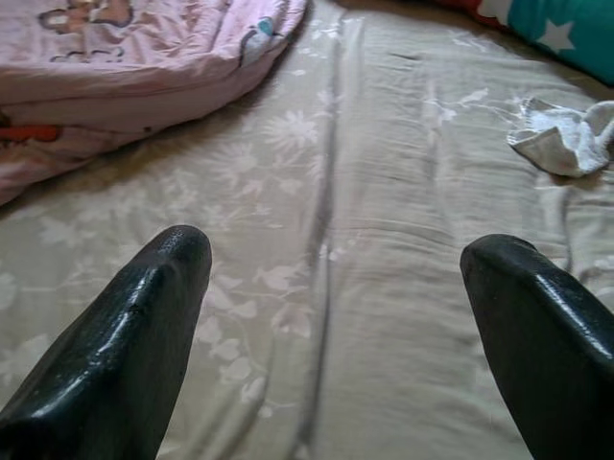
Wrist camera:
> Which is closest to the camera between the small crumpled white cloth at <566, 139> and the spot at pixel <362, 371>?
Depth-wise, of the small crumpled white cloth at <566, 139> and the spot at pixel <362, 371>, the nearer is the spot at pixel <362, 371>.
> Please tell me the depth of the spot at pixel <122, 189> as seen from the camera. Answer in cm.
The depth of the spot at pixel <122, 189> is 49.3 centimeters.
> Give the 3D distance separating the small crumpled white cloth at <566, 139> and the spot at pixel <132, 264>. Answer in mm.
In the real scene, the small crumpled white cloth at <566, 139> and the spot at pixel <132, 264> are separated by 641 millimeters, point to point.
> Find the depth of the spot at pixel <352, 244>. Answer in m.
The spot at pixel <352, 244> appears at a camera distance of 0.451 meters.
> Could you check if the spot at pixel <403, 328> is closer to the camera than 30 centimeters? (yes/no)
no
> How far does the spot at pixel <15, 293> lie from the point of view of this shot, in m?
The spot at pixel <15, 293> is at a depth of 0.394 meters.
